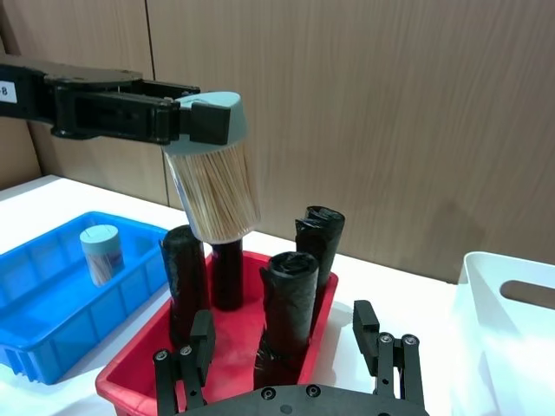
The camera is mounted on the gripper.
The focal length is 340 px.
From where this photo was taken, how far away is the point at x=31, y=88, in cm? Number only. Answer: 15.9
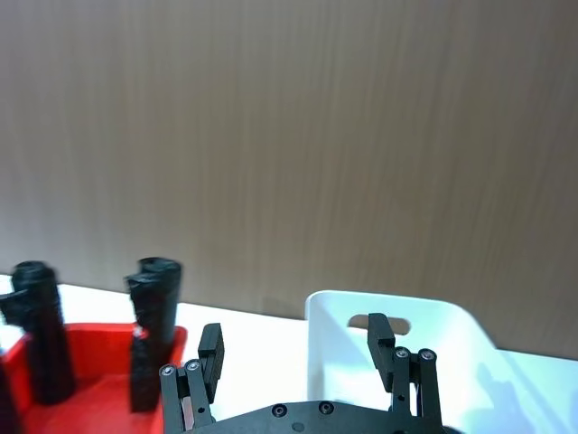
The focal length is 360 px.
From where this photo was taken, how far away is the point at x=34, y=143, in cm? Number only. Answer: 53.7
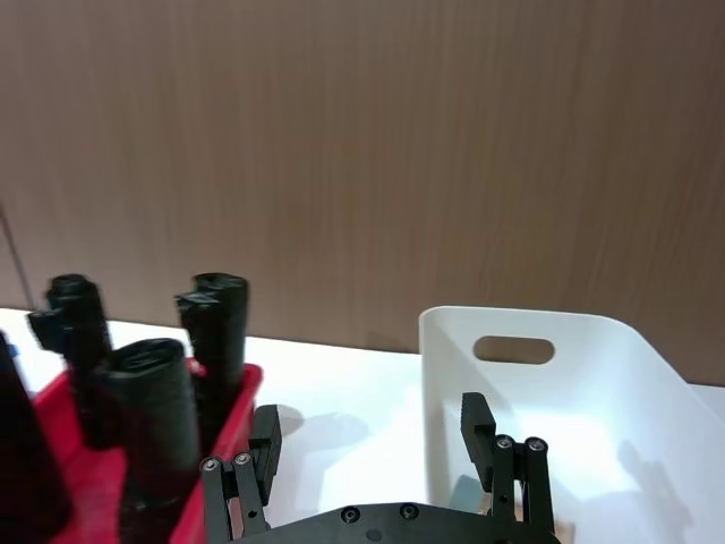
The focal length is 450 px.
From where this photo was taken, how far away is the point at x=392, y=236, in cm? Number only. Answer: 51.1
